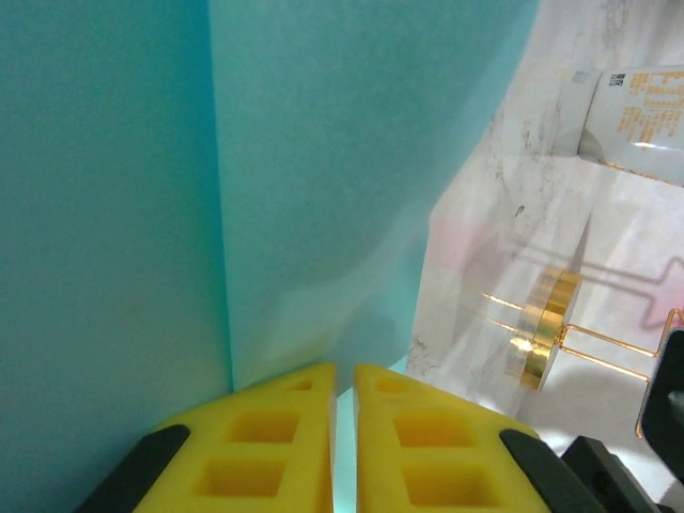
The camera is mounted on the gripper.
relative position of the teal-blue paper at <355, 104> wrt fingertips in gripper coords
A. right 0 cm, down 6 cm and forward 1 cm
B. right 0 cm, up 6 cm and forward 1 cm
B. right 0 cm, up 6 cm and forward 1 cm
